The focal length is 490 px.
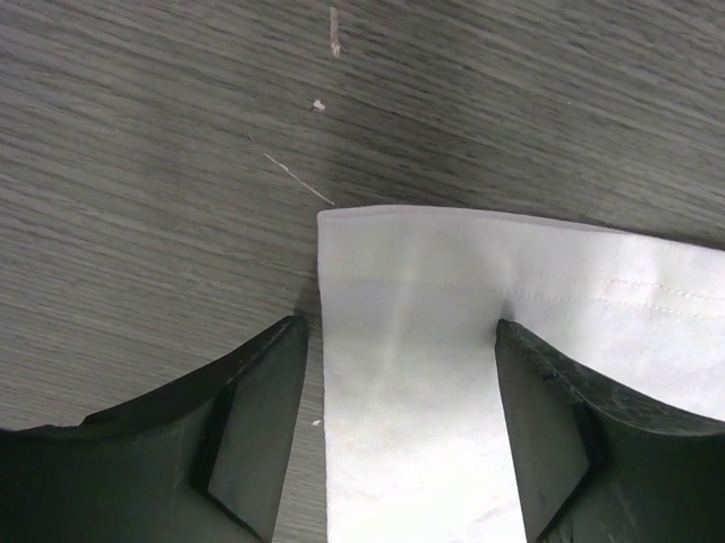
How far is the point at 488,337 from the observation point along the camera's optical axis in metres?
0.148

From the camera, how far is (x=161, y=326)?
0.156 m

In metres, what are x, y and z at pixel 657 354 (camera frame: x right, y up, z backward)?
(0.092, -0.026, -0.144)

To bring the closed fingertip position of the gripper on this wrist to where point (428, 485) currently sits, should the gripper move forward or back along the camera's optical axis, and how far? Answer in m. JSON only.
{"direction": "forward", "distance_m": 0.020}

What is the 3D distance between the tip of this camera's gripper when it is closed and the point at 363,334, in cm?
1.1

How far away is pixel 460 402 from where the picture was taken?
0.512ft

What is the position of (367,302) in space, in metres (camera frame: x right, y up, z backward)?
(0.002, -0.009, -0.147)

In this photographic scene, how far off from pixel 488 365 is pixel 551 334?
0.071ft

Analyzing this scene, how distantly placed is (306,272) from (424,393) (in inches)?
2.13

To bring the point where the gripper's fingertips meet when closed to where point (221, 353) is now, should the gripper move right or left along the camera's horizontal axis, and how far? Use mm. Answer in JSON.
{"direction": "left", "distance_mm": 55}

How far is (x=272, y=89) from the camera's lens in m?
0.127

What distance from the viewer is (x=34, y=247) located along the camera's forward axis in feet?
0.491

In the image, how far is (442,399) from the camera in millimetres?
156

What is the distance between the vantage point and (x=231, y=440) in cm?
8.7

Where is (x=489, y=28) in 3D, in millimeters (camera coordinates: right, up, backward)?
(31, 60, -117)

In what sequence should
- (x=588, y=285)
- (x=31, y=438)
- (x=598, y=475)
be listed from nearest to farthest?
1. (x=31, y=438)
2. (x=598, y=475)
3. (x=588, y=285)

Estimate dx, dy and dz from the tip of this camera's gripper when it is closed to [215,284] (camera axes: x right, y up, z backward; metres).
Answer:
(-0.054, 0.015, 0.000)

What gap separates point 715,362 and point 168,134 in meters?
0.176

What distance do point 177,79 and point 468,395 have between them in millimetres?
123

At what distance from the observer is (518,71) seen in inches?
4.74

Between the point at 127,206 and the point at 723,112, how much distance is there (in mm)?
163

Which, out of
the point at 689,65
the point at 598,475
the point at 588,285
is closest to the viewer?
the point at 598,475

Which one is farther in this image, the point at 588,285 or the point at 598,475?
the point at 588,285

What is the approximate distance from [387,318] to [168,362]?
0.072 metres

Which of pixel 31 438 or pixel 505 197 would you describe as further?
pixel 505 197

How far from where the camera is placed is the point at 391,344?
0.151 meters
